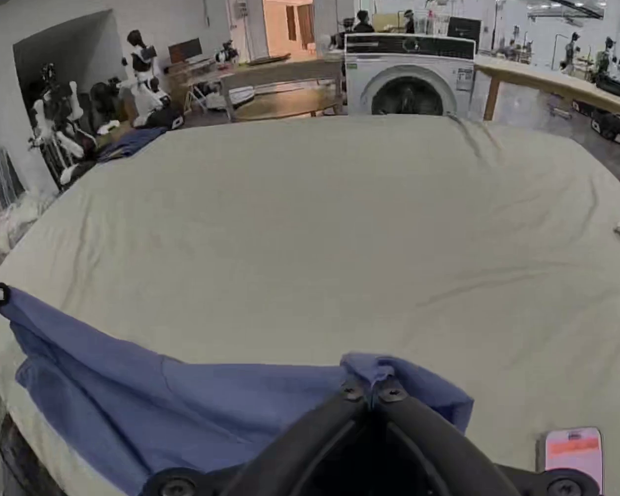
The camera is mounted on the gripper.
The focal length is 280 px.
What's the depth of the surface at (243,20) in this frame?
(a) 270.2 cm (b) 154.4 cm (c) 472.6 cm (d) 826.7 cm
c
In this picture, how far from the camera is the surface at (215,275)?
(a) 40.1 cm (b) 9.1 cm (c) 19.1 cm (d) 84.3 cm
a
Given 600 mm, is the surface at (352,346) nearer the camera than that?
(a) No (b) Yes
b
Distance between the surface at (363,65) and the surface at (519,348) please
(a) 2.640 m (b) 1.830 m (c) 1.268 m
c
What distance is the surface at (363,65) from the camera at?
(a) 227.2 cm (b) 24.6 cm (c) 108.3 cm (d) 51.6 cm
c
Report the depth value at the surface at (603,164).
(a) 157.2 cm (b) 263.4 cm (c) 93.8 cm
a
